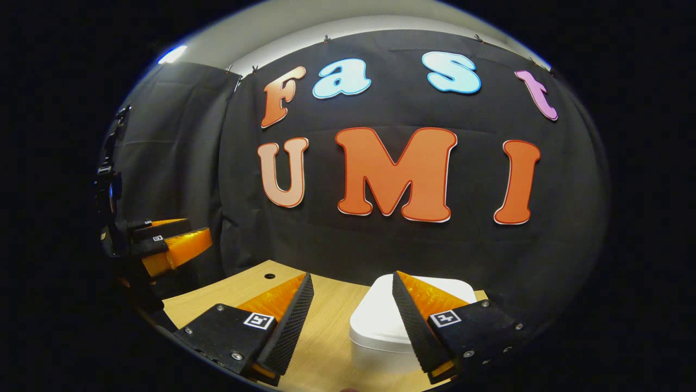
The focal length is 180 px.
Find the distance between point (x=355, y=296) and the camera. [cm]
54.5 centimetres

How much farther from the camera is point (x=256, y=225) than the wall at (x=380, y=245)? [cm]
18.5 centimetres

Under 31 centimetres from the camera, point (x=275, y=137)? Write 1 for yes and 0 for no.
0

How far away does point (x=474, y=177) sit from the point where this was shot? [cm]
38.3 centimetres

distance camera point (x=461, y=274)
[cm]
46.1 centimetres

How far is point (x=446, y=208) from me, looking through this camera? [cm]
43.0 centimetres

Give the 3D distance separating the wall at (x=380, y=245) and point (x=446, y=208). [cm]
24.2 centimetres

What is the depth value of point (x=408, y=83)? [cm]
38.5 centimetres

